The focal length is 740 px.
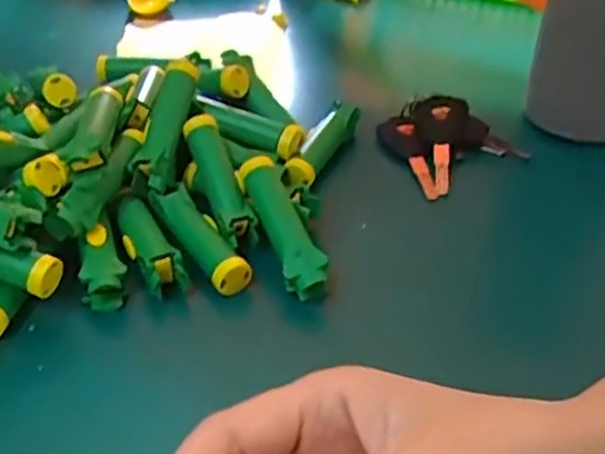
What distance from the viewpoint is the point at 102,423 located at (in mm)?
349

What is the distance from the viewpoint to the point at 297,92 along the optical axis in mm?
653

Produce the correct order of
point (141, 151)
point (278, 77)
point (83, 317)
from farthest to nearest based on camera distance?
point (278, 77) → point (141, 151) → point (83, 317)

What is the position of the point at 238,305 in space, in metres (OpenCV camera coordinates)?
(-0.033, 0.040, 0.379)

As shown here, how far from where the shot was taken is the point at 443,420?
0.643 ft

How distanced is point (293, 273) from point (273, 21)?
31.8 cm

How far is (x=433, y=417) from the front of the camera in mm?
196

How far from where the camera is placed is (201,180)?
41.2 centimetres

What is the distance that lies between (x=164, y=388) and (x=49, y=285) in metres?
0.075

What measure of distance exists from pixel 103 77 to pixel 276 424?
1.263ft

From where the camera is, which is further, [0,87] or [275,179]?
[0,87]

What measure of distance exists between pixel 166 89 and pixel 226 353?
0.500 feet

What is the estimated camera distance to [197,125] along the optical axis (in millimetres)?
414

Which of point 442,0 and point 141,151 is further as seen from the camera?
point 442,0

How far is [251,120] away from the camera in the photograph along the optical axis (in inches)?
17.13

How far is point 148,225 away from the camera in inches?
15.23

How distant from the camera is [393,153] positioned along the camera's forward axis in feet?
1.534

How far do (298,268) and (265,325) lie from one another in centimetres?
4.0

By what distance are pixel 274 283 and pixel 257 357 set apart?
0.127ft

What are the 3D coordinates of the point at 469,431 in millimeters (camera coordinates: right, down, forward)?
(44, 53, 195)

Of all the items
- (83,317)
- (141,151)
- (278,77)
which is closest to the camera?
(83,317)

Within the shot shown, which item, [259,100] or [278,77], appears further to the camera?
[278,77]

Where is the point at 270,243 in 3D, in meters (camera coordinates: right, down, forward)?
(-0.016, 0.008, 0.379)
